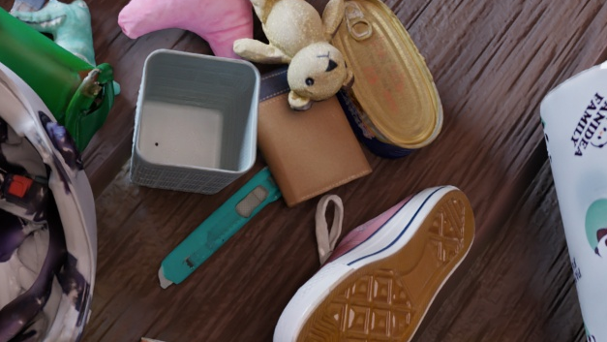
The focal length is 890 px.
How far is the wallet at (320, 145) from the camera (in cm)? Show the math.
Endpoints: (270, 71), (330, 191)
Actual size ≈ 11.6 cm
Size in the image = √((330 − 270)² + (191 − 71)²) = 134 px
Distance from the camera = focal length × actual size ÷ size in the image = 890 × 11.6 ÷ 134 = 77.0 cm
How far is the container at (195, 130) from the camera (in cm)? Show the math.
Endpoints: (196, 53), (196, 193)
Actual size ≈ 11.2 cm
Size in the image = 193 − 53 = 140 px
Distance from the camera = focal length × actual size ÷ size in the image = 890 × 11.2 ÷ 140 = 71.2 cm
